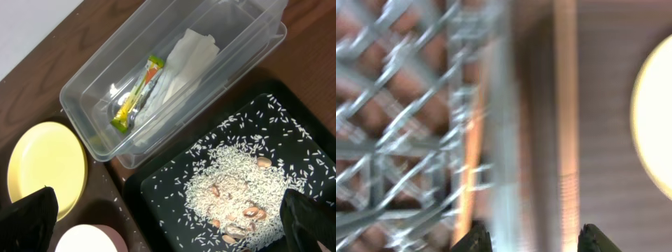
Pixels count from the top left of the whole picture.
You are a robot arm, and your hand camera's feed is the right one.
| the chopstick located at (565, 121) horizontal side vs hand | right |
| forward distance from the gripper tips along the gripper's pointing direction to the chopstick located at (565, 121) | 15 cm |
